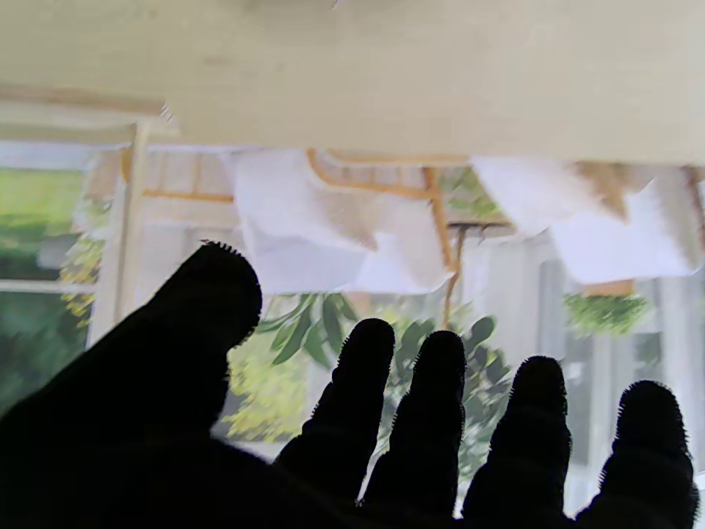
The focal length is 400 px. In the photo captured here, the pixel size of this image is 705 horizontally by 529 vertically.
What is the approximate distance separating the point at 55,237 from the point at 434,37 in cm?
64.7

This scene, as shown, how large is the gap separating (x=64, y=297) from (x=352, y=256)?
45.0 centimetres

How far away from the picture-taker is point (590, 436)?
0.557 meters

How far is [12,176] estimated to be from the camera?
0.665m

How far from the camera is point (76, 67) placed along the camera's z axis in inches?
13.88

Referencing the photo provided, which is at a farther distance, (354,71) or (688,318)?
(688,318)

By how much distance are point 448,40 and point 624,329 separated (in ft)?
1.640

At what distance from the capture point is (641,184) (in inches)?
22.54

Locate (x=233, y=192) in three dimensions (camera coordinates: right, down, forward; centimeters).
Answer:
(-18.9, -11.7, 65.3)

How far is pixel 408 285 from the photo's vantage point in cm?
61.8

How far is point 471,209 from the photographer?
598mm

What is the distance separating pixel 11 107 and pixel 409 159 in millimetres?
473

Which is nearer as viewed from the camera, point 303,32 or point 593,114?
point 303,32

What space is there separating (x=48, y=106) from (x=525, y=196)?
0.598 meters

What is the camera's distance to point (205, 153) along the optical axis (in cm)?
65.9

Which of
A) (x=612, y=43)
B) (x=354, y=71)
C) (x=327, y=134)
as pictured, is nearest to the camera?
(x=612, y=43)

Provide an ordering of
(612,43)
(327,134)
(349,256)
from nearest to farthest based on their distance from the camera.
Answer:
(612,43), (327,134), (349,256)

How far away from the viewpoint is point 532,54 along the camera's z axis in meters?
0.302

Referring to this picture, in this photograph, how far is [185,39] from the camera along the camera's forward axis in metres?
0.303

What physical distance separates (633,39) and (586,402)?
47.9cm

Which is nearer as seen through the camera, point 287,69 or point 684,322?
point 287,69

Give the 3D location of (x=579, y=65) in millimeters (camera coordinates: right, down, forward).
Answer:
(182, -160, 314)

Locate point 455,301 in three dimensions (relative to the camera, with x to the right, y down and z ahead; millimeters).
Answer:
(158, 56, 603)
